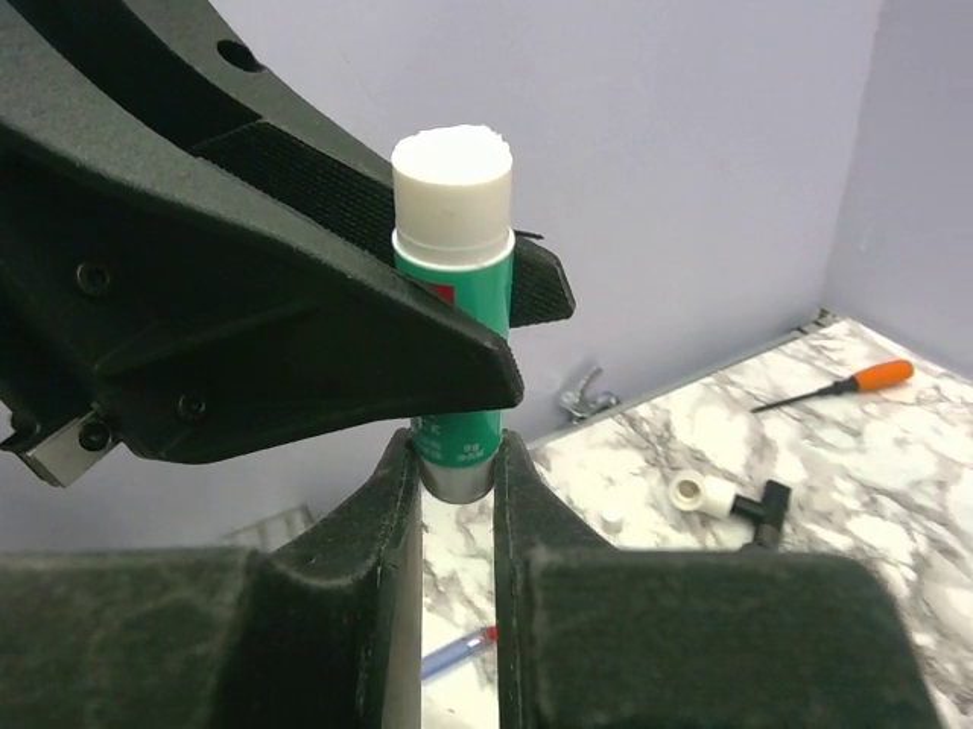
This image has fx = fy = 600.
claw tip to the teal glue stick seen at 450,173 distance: 8.2cm
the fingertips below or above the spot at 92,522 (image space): above
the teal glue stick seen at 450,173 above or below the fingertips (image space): above
